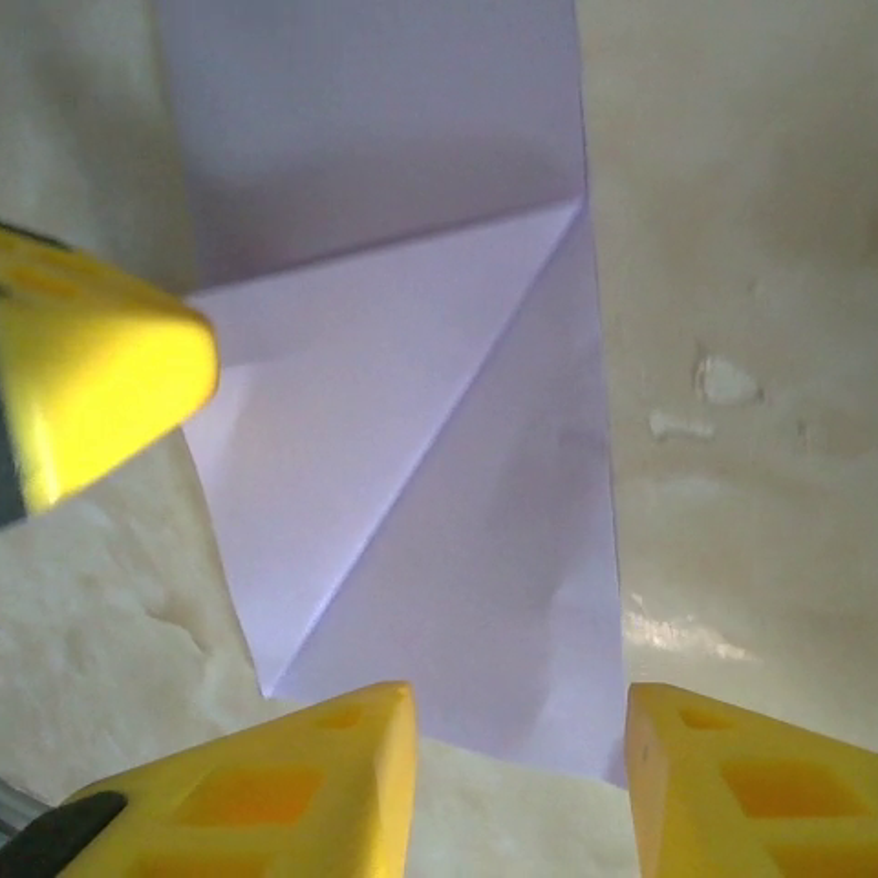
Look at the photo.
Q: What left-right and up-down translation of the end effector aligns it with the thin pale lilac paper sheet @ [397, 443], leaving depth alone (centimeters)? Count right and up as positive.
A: (-2.4, 1.2)
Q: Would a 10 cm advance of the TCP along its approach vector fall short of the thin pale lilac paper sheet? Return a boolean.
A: False
